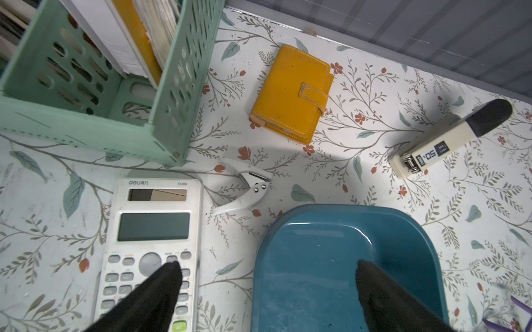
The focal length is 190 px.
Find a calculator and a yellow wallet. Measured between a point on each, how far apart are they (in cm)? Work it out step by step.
Calculator: at (156, 208), depth: about 17.2 cm
Yellow wallet: at (289, 107), depth: about 21.3 cm
Gap in the image plane: about 16.2 cm
Depth gap = 21.3 - 17.2 = 4.1 cm
Straight-line distance = sqrt(gap in the image plane^2 + depth gap^2) = sqrt(16.2^2 + 4.1^2) = 16.7 cm
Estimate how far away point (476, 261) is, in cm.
24.3
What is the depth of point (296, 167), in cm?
22.2
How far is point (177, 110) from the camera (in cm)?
15.6
